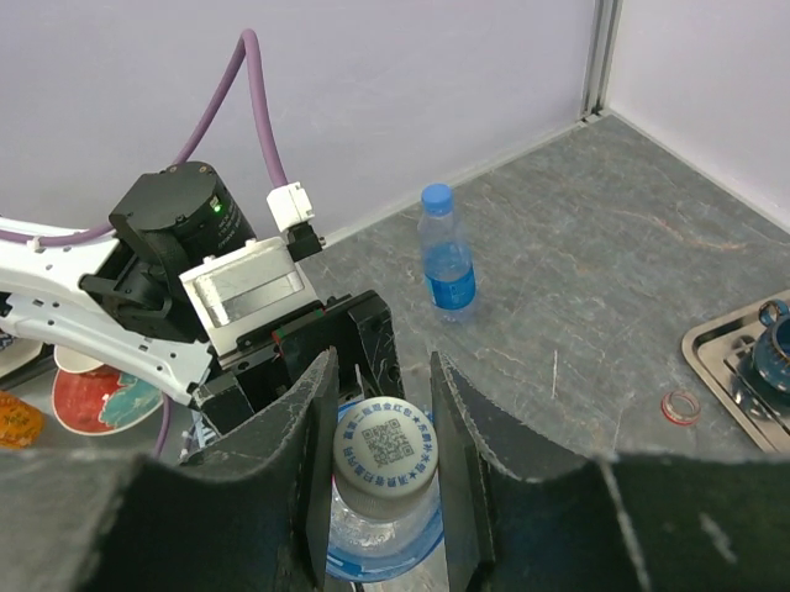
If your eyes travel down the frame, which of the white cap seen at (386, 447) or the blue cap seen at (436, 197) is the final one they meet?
the white cap

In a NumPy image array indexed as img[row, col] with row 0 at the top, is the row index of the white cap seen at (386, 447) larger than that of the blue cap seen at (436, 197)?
yes

